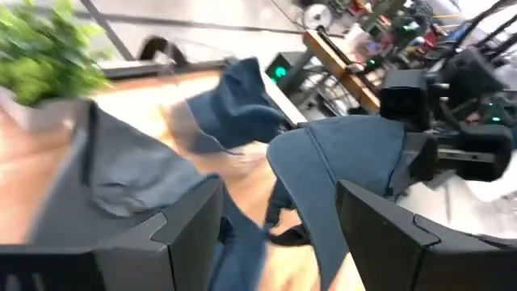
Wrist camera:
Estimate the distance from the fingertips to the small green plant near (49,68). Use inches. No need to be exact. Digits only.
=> 12
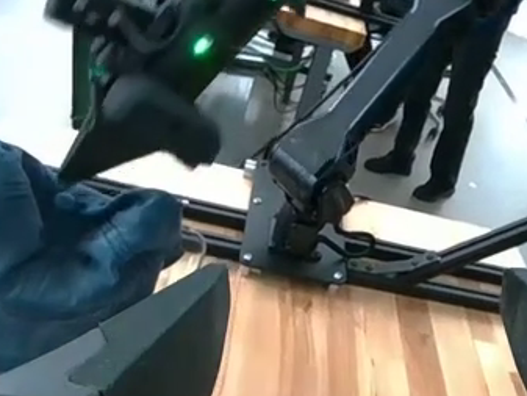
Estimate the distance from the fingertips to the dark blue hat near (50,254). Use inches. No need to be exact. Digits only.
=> 14
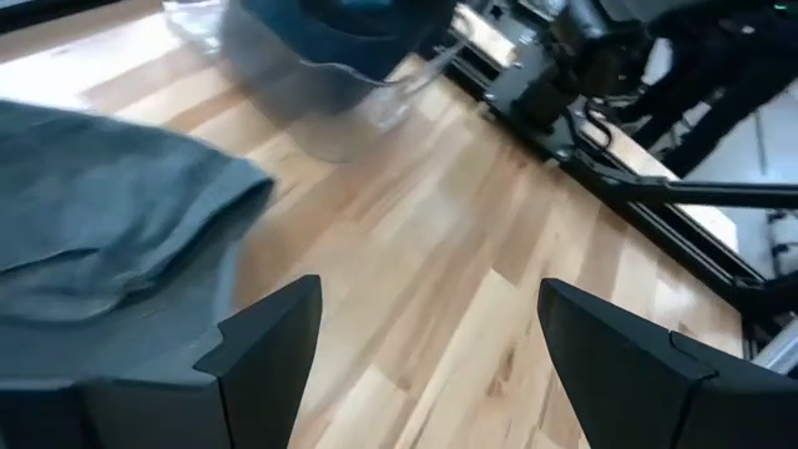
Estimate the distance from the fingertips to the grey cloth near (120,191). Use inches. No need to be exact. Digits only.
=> 10
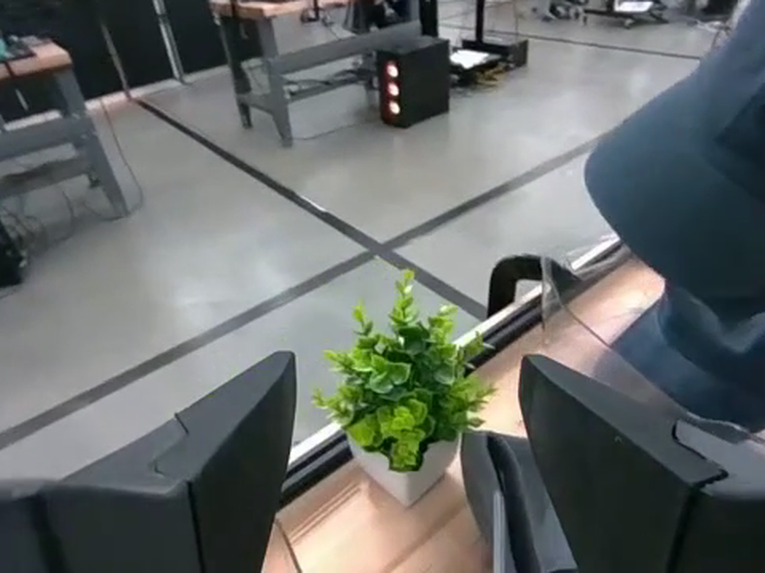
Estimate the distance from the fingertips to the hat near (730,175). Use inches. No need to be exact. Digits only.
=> 12
